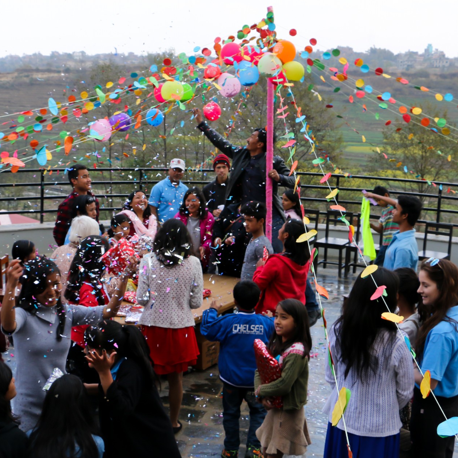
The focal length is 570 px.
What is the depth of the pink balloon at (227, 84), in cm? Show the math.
Edge pixels: (227, 72), (227, 97)
True span: about 17.8 cm
Span in the image = 97 - 72 = 25 px
Depth = focal length * true span / span in the image = 570 * 17.8 / 25 = 405.8 cm
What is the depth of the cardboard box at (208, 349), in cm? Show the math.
Edge pixels: (200, 323), (200, 370)
True span: about 38.3 cm
Span in the image = 370 - 323 = 47 px
Depth = focal length * true span / span in the image = 570 * 38.3 / 47 = 464.5 cm
